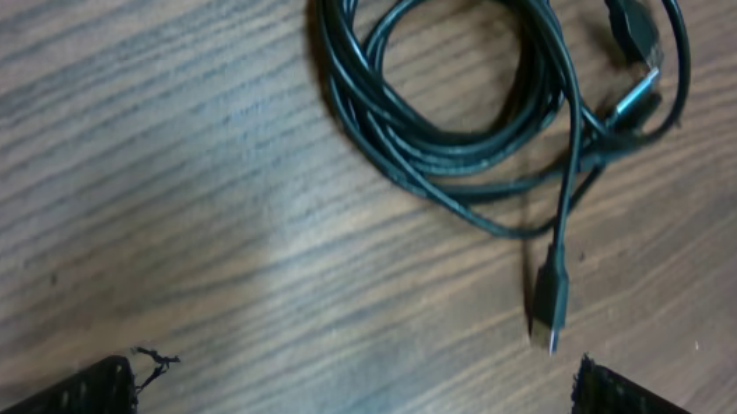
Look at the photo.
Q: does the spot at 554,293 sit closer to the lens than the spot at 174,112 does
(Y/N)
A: N
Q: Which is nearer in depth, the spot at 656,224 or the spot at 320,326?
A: the spot at 320,326
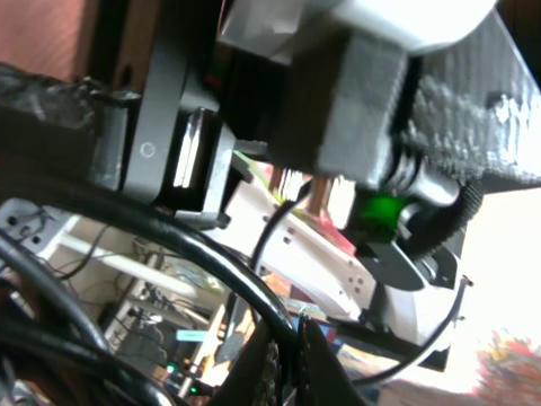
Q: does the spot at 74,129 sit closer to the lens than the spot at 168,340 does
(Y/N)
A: Y
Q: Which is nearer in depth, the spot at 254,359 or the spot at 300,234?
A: the spot at 254,359
